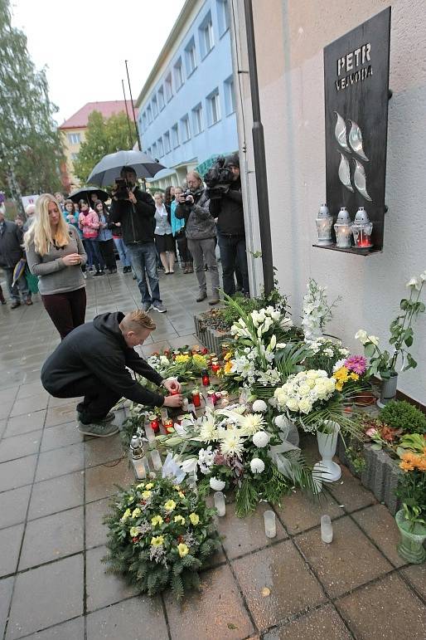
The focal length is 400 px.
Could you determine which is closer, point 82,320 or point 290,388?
point 290,388

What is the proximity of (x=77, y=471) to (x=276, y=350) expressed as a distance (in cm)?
172

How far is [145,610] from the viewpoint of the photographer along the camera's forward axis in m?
1.91

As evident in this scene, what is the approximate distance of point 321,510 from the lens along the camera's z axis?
2342 millimetres

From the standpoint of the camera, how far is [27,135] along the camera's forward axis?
22391mm

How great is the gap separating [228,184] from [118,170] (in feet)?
7.22

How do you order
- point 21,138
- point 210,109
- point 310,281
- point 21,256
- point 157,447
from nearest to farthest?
point 157,447, point 310,281, point 21,256, point 210,109, point 21,138

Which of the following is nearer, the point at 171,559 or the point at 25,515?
the point at 171,559

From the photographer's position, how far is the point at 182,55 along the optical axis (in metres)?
18.1

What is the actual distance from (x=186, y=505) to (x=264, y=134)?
369 cm

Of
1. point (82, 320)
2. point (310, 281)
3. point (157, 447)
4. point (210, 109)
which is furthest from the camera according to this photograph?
point (210, 109)

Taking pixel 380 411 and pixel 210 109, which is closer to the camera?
pixel 380 411

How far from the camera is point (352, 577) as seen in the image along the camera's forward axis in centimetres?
193

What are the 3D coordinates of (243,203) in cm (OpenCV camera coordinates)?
(38, -146, 504)

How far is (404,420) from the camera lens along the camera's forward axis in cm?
231

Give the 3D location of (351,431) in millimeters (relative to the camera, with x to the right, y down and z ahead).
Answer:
(753, 603, 2170)

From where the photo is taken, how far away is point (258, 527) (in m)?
2.29

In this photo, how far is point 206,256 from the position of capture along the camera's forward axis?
6.30 meters

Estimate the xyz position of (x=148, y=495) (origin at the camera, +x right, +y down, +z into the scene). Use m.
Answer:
(-0.35, 0.94, 2.16)

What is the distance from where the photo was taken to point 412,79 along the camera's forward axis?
2.31 metres

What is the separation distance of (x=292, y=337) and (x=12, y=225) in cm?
708

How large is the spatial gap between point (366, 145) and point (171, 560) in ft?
8.58

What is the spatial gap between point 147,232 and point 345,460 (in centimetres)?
437
